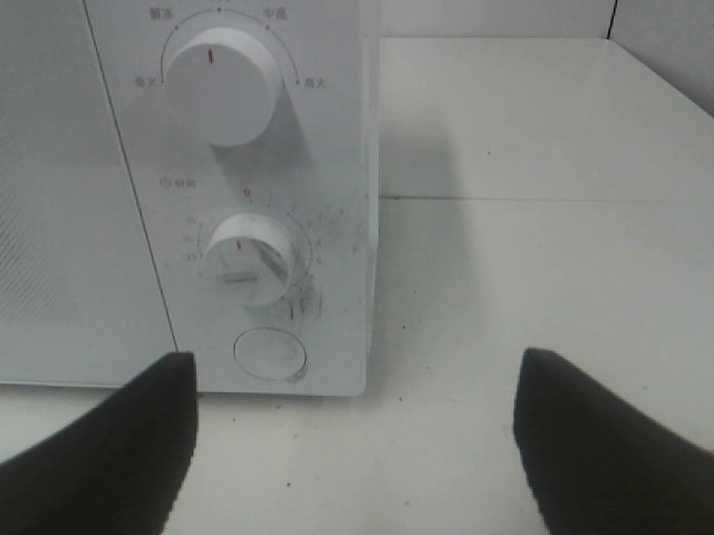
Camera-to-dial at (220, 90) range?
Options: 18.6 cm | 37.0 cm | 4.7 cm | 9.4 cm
18.6 cm

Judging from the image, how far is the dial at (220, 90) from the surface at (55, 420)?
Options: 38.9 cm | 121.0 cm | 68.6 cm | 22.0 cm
22.0 cm

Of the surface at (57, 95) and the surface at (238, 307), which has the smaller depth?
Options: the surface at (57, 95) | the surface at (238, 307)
the surface at (57, 95)

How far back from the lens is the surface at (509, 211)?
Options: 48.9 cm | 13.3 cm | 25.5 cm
48.9 cm

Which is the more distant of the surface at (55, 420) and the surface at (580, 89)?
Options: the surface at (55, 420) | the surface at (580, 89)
the surface at (580, 89)

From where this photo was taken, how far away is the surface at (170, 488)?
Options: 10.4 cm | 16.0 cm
10.4 cm

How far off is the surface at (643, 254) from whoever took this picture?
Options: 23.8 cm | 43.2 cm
43.2 cm

